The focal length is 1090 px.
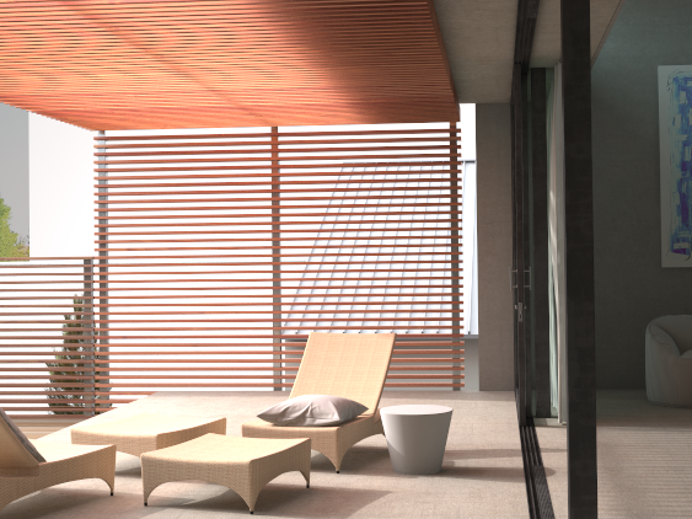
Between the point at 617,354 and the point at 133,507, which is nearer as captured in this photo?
the point at 133,507

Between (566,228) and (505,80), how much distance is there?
522 centimetres

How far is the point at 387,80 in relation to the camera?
8.55 meters

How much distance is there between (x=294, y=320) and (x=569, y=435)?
6912 millimetres

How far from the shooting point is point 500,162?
1113cm

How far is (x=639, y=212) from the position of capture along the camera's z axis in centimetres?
1094

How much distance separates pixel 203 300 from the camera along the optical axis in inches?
750

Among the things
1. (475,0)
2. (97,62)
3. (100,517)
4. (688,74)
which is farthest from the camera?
(688,74)

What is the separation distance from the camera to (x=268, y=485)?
6.67 m

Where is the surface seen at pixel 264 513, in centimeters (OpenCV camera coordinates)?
(-44, 137, 593)

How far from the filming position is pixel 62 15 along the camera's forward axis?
6.24 meters

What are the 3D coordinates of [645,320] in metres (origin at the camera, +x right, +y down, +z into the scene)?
(3.05, 0.62, 10.93)

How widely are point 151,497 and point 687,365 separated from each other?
5.16m

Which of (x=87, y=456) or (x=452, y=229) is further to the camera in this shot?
(x=452, y=229)

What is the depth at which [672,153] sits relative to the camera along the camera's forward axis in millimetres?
10860

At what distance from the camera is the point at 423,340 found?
1438cm

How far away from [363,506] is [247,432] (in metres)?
1.39

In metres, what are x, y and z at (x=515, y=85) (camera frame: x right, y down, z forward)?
(1.36, -1.40, 8.63)

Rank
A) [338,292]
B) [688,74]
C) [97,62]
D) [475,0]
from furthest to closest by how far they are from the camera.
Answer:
[338,292]
[688,74]
[97,62]
[475,0]

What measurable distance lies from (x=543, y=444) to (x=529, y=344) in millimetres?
1464

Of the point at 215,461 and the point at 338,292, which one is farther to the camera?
the point at 338,292

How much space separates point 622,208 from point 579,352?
6.53 metres

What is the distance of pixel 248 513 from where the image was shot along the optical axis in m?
5.94
